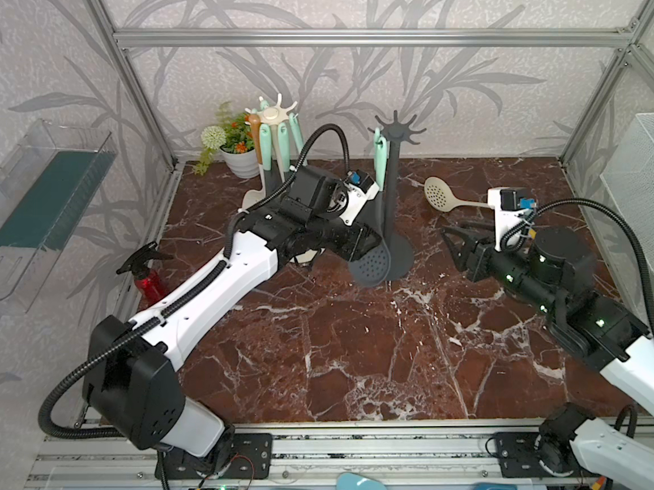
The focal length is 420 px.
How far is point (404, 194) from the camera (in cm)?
114.7
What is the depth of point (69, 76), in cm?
84.8
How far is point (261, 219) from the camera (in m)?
0.575
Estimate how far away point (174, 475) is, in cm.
72.5
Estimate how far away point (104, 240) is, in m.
0.964
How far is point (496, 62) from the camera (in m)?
1.035
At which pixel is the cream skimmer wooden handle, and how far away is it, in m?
(255, 119), 0.727 m
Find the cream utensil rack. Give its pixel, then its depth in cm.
(275, 115), 74.3 cm
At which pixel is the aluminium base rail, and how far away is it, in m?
(402, 452), 0.764 m
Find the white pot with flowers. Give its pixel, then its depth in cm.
(238, 156), 109.7 cm
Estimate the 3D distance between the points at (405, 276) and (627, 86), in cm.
71.0
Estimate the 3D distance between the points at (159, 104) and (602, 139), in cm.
119.4
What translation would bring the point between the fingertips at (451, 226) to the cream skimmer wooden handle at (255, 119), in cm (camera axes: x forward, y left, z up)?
2.4, 33.6, 18.4
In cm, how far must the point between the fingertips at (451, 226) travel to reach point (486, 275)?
10.3
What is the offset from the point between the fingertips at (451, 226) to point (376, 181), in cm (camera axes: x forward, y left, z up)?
3.1, 12.4, 7.5
